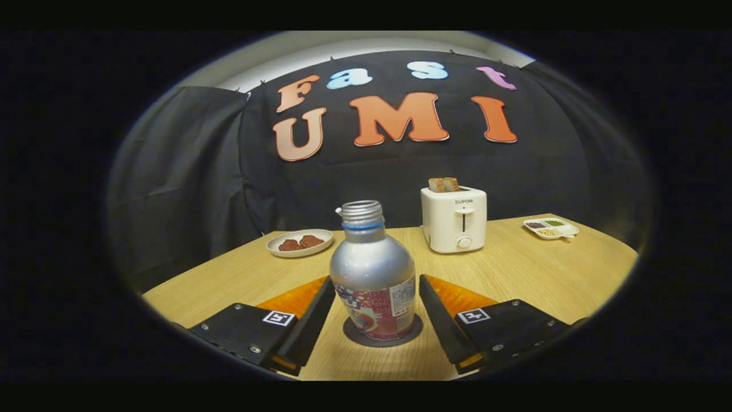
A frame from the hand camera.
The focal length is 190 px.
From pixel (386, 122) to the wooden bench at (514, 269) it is 763 mm.
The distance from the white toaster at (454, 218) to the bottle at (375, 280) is 321 mm.
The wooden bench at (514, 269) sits 273 mm from the camera.
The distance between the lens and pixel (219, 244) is 834 mm.
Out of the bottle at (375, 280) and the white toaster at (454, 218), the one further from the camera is the white toaster.
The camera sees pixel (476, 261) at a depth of 349 mm.
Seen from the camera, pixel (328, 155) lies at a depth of 850 mm.
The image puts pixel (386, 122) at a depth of 719 mm.
